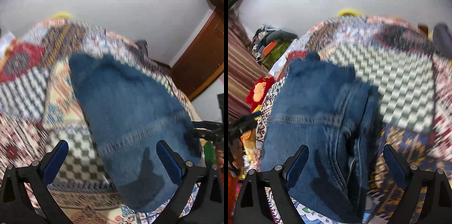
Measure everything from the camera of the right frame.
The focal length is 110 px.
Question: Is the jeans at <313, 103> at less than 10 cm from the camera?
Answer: No

